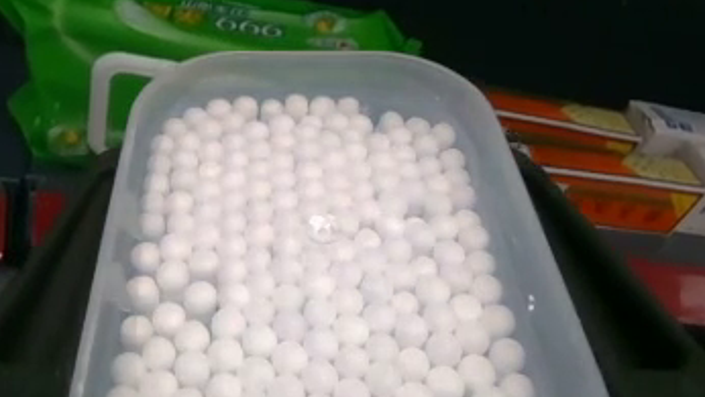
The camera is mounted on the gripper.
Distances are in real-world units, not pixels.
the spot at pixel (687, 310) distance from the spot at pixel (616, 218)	0.08 metres
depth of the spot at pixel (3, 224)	0.35 metres
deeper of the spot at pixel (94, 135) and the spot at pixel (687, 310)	The spot at pixel (687, 310)
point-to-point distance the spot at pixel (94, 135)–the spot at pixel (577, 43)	0.54 metres
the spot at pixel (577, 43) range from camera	0.72 metres
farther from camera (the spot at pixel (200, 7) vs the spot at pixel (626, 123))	The spot at pixel (626, 123)
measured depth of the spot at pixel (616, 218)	0.48 metres
